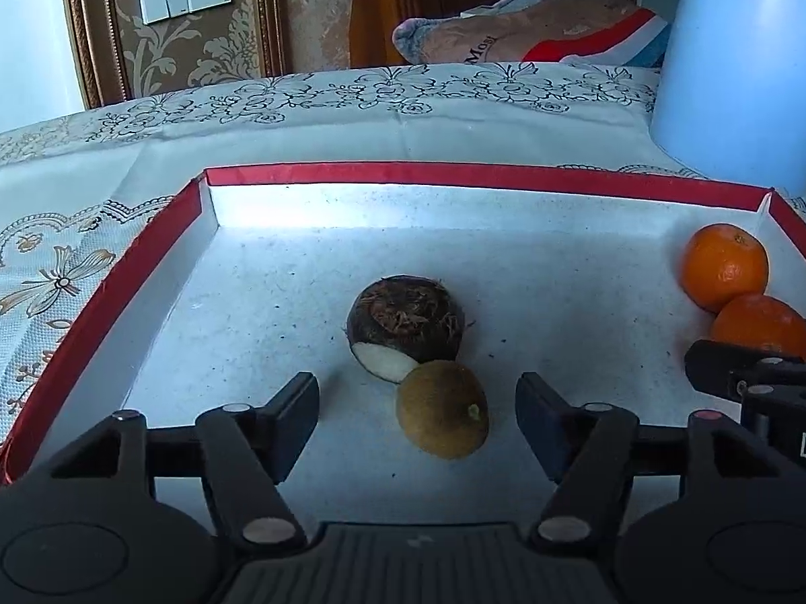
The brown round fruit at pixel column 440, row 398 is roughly 2.7 centimetres across.
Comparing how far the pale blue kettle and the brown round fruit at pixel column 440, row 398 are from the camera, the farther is the pale blue kettle.
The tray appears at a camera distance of 21.7 centimetres.
